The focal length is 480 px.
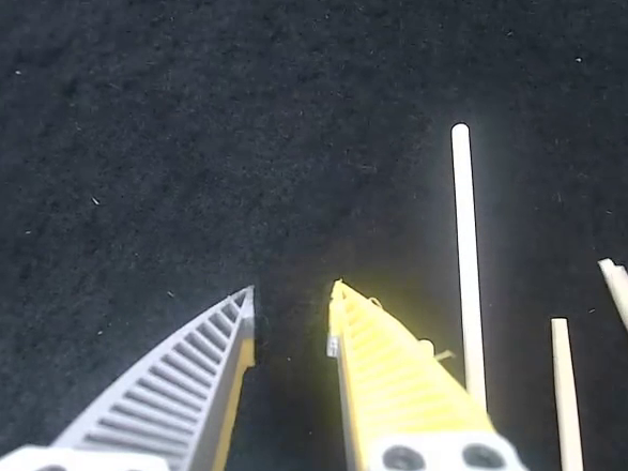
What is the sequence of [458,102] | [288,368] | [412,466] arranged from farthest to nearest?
[458,102]
[288,368]
[412,466]

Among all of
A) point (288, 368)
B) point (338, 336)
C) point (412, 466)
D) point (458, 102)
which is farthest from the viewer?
point (458, 102)

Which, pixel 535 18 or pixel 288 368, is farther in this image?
pixel 535 18

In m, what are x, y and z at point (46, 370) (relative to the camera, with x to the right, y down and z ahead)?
(-0.081, 0.041, 0.148)

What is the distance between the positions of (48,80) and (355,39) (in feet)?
0.383

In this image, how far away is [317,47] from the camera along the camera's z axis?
19.4cm

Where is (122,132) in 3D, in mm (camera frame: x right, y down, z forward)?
(-68, -37, 173)

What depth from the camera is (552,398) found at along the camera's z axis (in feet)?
0.532

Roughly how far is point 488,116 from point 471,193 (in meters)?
0.036

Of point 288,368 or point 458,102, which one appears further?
point 458,102

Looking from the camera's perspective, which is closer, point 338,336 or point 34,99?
point 338,336

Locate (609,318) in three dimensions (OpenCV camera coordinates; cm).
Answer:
(10.6, 3.0, 17.3)

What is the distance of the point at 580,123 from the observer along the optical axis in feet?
0.648

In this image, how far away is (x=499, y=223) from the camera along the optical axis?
0.591 ft

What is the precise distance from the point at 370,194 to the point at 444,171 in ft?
0.102

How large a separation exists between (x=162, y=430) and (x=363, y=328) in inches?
2.29

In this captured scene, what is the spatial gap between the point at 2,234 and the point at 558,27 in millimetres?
234

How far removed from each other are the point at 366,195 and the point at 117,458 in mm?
130

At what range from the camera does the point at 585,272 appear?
7.00 inches

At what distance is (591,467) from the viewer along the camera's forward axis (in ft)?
0.514

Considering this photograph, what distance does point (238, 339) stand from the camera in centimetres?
10.4

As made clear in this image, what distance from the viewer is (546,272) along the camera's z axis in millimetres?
176

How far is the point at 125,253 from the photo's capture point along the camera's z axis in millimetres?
161
